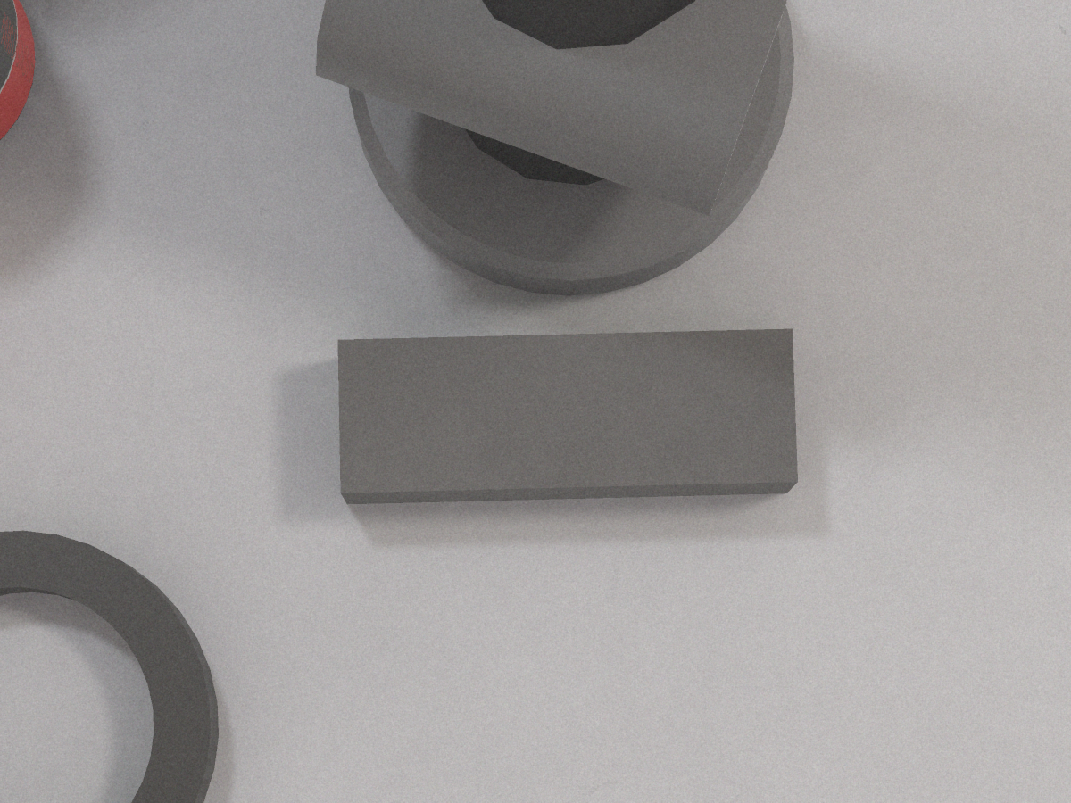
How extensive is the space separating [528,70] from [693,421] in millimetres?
149

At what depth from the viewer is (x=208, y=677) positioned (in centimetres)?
86.2

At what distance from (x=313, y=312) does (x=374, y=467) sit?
61mm

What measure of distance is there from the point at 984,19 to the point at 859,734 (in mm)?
207

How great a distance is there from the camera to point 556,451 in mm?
848

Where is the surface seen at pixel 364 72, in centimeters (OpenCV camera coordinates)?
(-4.1, -7.9, 75.2)

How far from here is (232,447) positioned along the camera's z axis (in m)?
0.882

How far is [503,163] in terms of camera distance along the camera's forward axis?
85.5 centimetres

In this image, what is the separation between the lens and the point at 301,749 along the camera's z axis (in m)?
0.872

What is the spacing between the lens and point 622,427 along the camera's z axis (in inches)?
33.41

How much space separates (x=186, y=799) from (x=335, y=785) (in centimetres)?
4.6

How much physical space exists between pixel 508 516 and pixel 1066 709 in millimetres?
165

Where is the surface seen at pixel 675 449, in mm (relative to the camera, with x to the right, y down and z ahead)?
(38, 13, 848)

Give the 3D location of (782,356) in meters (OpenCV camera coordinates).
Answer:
(0.067, -0.012, 0.851)

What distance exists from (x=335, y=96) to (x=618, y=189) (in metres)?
0.093

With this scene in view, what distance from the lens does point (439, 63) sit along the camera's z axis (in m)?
0.739

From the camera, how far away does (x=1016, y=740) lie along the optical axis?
87.3 centimetres

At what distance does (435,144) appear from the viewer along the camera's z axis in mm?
857
